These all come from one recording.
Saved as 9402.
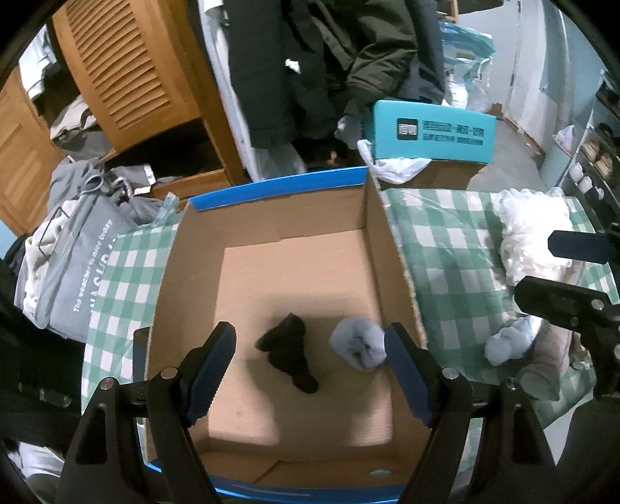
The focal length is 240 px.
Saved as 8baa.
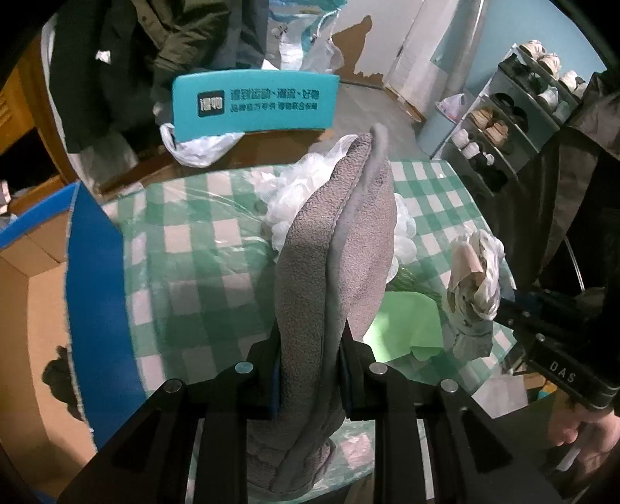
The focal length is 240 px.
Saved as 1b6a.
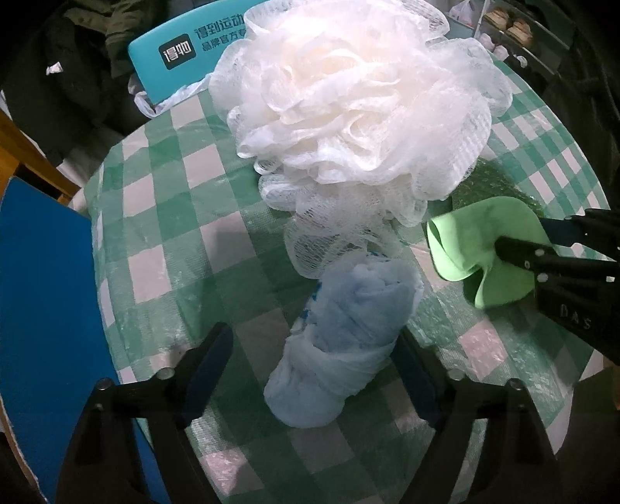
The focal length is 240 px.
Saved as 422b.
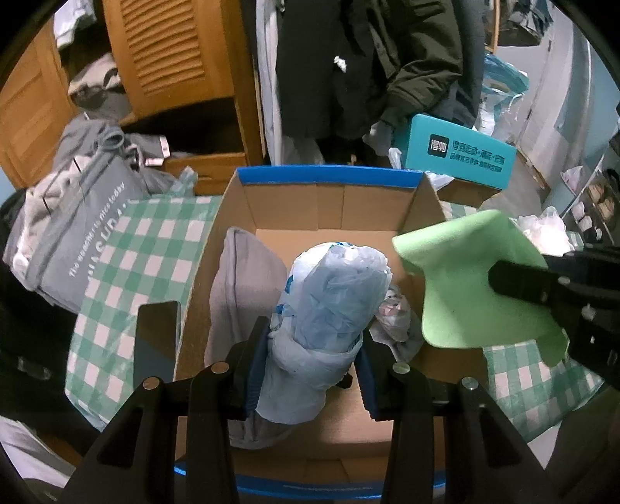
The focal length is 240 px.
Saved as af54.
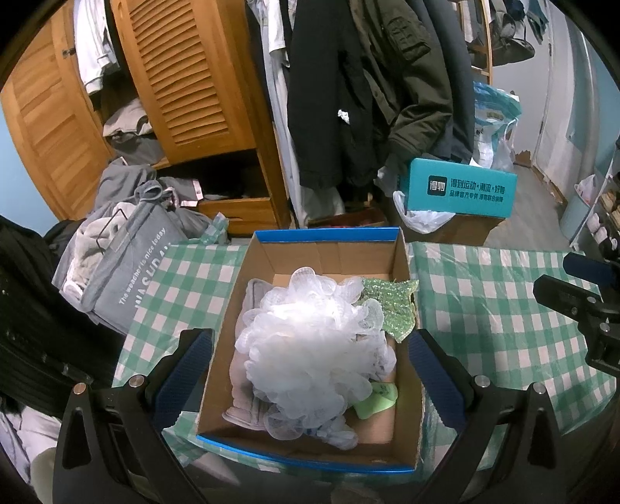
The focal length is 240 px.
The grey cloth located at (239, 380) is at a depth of 10 in.
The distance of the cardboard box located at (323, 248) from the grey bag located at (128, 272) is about 18 in.
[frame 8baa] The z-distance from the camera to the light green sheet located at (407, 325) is 10 in.
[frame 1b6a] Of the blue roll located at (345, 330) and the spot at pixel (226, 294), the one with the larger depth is the spot at pixel (226, 294).
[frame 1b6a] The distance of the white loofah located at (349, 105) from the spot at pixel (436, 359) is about 4 in.
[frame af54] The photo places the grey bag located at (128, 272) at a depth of 17 in.
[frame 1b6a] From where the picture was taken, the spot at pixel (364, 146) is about 3 in away.
